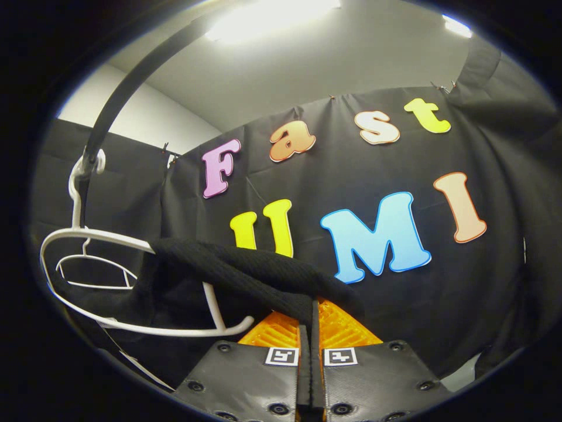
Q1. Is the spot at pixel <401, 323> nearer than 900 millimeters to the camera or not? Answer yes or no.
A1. Yes.

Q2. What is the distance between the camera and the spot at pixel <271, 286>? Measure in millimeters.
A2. 121 millimeters.

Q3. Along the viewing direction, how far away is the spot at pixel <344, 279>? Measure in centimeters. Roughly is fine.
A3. 53 centimeters.

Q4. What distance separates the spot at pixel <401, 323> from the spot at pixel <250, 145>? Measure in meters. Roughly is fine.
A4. 1.09 meters.

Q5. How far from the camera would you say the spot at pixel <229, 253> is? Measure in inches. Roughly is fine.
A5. 5 inches.

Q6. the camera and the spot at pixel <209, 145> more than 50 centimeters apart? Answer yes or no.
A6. Yes.

